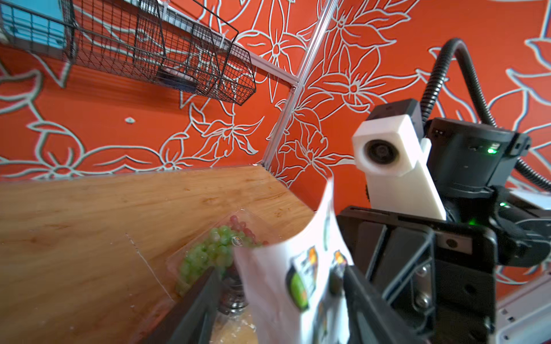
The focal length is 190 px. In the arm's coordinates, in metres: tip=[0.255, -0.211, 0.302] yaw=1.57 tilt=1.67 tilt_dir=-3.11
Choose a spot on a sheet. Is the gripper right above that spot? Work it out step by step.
Sheet: pixel (277, 283)
Where the gripper would land: (279, 275)
Gap right in the picture ≈ -0.007 m
Gap up in the picture ≈ -0.018 m
Picture right, in the arm's axes = (cos(yaw), sin(yaw)) = (cos(1.57), sin(1.57)) = (0.001, 1.000)
Picture up, in the arm's axes = (-sin(yaw), cos(yaw)) = (-1.000, 0.001)
Move = gap right · picture right + gap up · picture up = -0.007 · (0.001, 1.000) + (-0.018) · (-1.000, 0.001) = (0.018, -0.007) m
New position = tip + move = (0.255, -0.211) + (0.018, -0.007) = (0.273, -0.218) m
Length of the move = √(0.018² + (-0.007)²) = 0.019 m
Lined up (within 0.02 m)? 0.019 < 0.02, so yes
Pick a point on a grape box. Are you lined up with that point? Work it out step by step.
Grape box: pixel (208, 253)
Where the gripper would land: (279, 275)
Gap right in the picture ≈ -0.051 m
Gap up in the picture ≈ 0.197 m
Picture right, in the arm's axes = (cos(yaw), sin(yaw)) = (cos(1.57), sin(1.57)) = (0.001, 1.000)
Picture up, in the arm's axes = (-sin(yaw), cos(yaw)) = (-1.000, 0.001)
Move = gap right · picture right + gap up · picture up = -0.051 · (0.001, 1.000) + 0.197 · (-1.000, 0.001) = (-0.197, -0.051) m
New position = tip + move = (0.255, -0.211) + (-0.197, -0.051) = (0.058, -0.262) m
Length of the move = √((-0.197)² + (-0.051)²) = 0.203 m
Lined up (within 0.02 m)? 0.203 ≥ 0.02, so no
